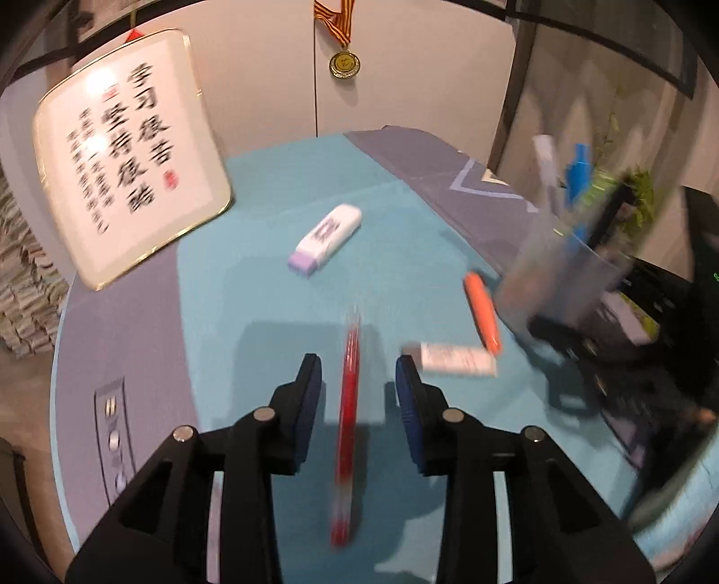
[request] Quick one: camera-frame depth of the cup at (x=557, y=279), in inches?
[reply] 5.1 in from the camera.
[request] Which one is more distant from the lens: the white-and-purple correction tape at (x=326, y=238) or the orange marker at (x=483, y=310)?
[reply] That's the white-and-purple correction tape.
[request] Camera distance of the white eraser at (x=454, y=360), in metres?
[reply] 0.158 m or so.
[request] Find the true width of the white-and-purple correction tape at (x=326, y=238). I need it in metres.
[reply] My estimate is 0.027 m.
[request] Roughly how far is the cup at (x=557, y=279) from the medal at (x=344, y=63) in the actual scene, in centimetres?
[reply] Around 54.3 cm.
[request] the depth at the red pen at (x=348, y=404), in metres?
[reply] That's 0.147 m.
